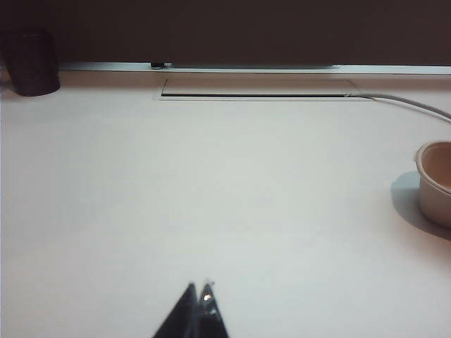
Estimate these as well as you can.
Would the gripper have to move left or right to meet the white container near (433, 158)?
right

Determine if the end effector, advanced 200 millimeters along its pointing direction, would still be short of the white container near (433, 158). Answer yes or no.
Yes

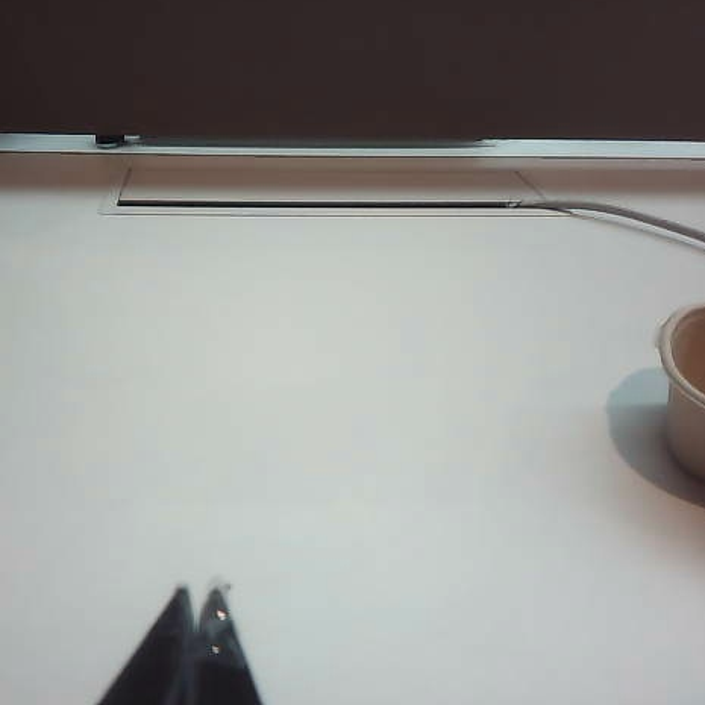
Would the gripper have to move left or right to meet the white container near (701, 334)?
right

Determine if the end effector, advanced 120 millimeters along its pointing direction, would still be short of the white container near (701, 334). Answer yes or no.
Yes

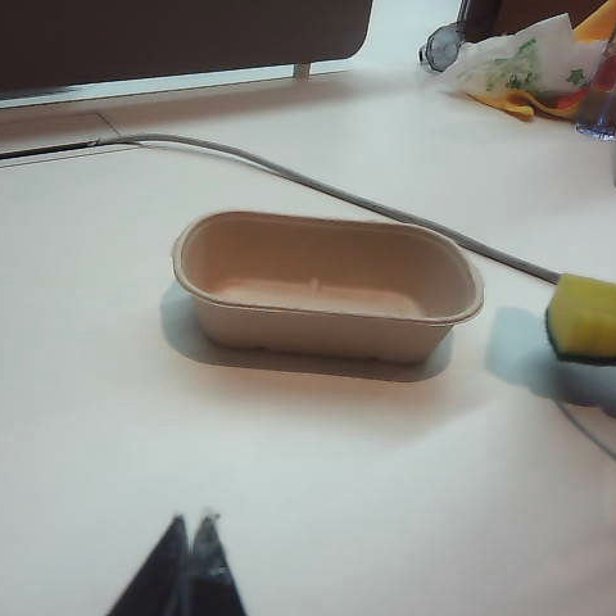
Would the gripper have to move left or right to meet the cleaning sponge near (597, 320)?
right

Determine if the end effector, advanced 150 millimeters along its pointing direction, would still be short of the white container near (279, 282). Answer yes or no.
Yes

